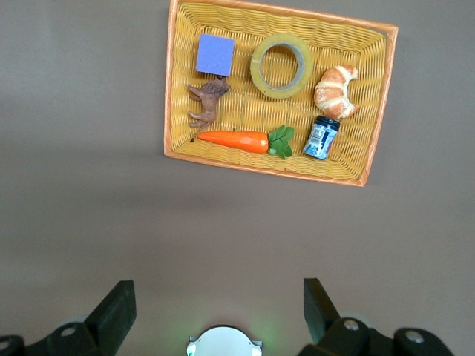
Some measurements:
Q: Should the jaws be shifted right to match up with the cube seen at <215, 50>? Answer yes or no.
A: no
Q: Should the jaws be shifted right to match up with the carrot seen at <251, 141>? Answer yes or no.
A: yes
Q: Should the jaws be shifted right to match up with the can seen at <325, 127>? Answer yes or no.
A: yes
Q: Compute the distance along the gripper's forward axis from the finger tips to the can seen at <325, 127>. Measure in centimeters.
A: 39.1 centimeters
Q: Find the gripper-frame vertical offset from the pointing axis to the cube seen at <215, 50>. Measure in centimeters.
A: 24.3 centimeters up
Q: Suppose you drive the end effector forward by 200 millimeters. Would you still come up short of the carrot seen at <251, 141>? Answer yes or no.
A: yes
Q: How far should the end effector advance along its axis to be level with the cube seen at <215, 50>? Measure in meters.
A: 0.361 meters
